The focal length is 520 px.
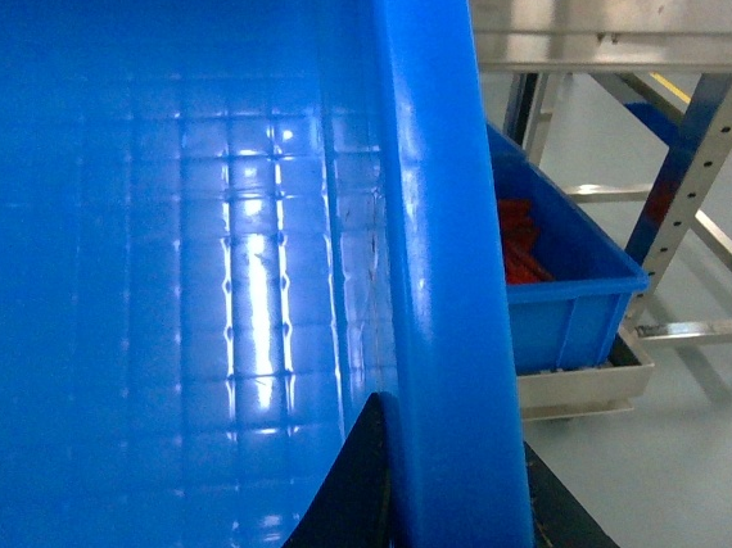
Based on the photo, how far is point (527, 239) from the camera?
3.620 ft

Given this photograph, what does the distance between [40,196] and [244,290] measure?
0.10m

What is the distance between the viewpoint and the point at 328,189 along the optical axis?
0.23 metres

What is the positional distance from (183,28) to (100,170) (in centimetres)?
7.6

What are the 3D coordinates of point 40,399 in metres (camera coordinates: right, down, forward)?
(-0.129, 0.050, 0.209)

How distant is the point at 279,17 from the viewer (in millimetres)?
247

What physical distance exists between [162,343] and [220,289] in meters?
0.03

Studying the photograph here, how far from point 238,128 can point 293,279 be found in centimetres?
7.5

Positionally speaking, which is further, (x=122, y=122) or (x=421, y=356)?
(x=122, y=122)

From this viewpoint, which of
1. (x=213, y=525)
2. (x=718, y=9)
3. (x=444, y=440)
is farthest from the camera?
(x=718, y=9)

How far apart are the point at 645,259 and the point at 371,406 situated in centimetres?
87.4

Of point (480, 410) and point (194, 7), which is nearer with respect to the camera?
point (480, 410)

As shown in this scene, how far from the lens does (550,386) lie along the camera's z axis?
812 millimetres

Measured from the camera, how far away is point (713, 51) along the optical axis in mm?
473

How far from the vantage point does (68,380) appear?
211 mm

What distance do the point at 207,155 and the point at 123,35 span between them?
0.224ft

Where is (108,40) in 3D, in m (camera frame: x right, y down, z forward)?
(-0.117, -0.106, 0.244)

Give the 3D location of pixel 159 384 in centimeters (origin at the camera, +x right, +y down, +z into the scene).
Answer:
(-8.3, 4.5, 21.2)

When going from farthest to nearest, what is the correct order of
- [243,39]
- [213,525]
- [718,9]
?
[718,9] → [243,39] → [213,525]

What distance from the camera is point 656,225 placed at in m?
0.80

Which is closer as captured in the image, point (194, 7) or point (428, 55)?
point (428, 55)

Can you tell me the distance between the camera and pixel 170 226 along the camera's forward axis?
232 millimetres

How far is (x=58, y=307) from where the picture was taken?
0.22m
